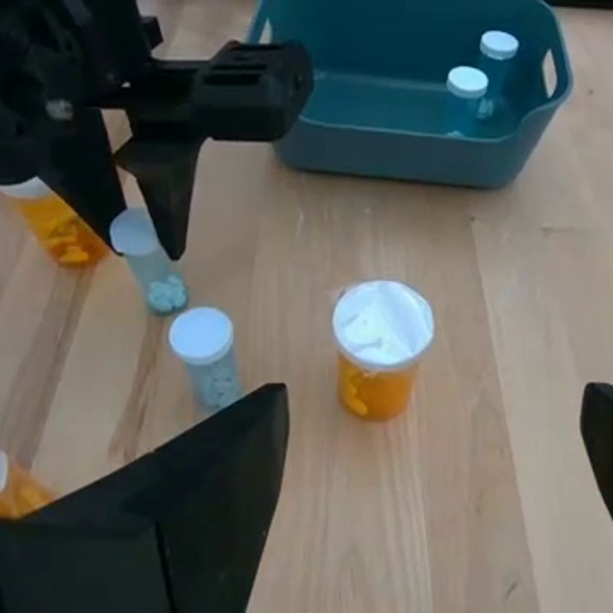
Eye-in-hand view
Query: With a reach of 30 cm from the fingertips, would the gripper be unable to touch the teal bin located at <387, 45> without moving the arm?
Result: yes
Query: With the teal bin located at <387, 45> as the destination, does the small bottle located at <201, 331> travel closer to the camera or farther from the camera?
Result: farther
Query: The small bottle located at <201, 331> is the destination. Which way should the teal bin located at <387, 45> be pushed: left or right?
Result: left
Query: To place the teal bin located at <387, 45> at the small bottle located at <201, 331>, would a person move it down or up in the picture?
Result: down
